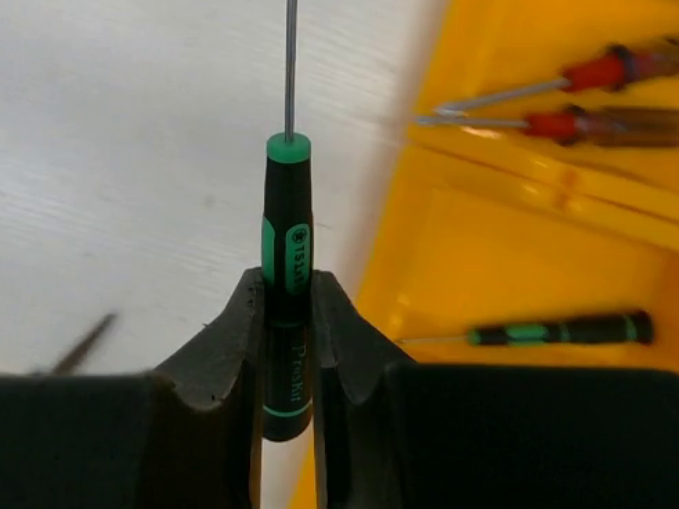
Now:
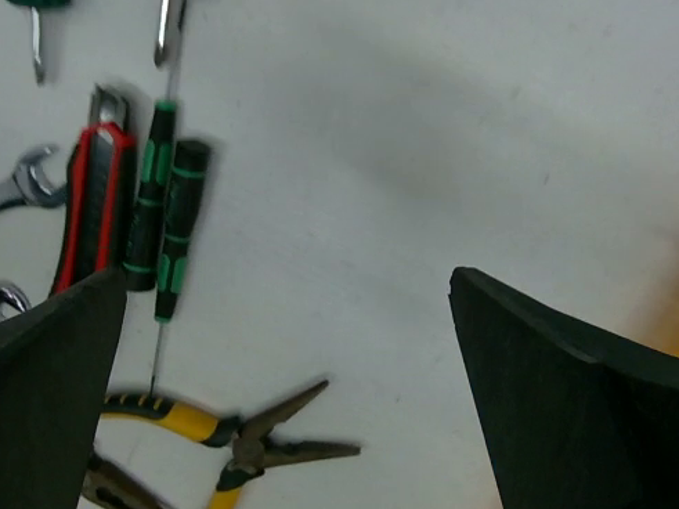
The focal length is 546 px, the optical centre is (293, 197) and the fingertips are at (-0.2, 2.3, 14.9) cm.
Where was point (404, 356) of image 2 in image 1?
[177, 275]
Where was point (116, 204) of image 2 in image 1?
out of view
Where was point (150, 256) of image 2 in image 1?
out of view
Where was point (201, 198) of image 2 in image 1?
out of view
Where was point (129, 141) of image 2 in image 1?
out of view
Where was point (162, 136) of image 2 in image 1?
out of view
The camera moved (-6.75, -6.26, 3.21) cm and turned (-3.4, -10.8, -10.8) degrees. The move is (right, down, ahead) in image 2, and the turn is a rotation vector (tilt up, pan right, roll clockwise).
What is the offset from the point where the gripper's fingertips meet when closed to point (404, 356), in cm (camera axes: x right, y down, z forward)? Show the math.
Same point in image 1: (177, 275)
Lens distortion: small
Without the rotation = (177, 275) rotated by (3.4, 10.8, 10.8) degrees = (272, 228)
Shift in x = 272 - 404 = -132 px
Pixels from centre = 272 - 293 = -21 px
Depth = (focal length * move right - pixels from centre * move ahead) / shift = (546 * (-6.75) - (-21) * 3.21) / (-132) = (-3685.5 - (-67.41)) / (-132) = -3618.09 / (-132) = 27.4 cm
Right of the camera = (x - centre x) * depth / focal length = (404 - 293) * 27.4 / 546 = 5.6 cm
Down from the camera = (y - centre y) * depth / focal length = (356 - 197) * 27.4 / 546 = 8.0 cm
Offset = (right, down, depth) - fingertips = (5.6, 8.0, 27.4) - (-0.2, 2.3, 14.9) = (5.8, 5.7, 12.5) cm
Between the fingers? no
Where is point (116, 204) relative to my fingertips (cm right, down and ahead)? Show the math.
Same point in image 1: out of view, so can't triangulate
Estimated depth ≈ 26.9 cm
Right of the camera = (x - centre x) * depth / focal length = (116 - 293) * 26.9 / 546 = -8.7 cm
Down from the camera = (y - centre y) * depth / focal length = (204 - 197) * 26.9 / 546 = 0.3 cm
Offset = (right, down, depth) - fingertips = (-8.7, 0.3, 26.9) - (-0.2, 2.3, 14.9) = (-8.5, -2.0, 12.0) cm
Between the fingers? no
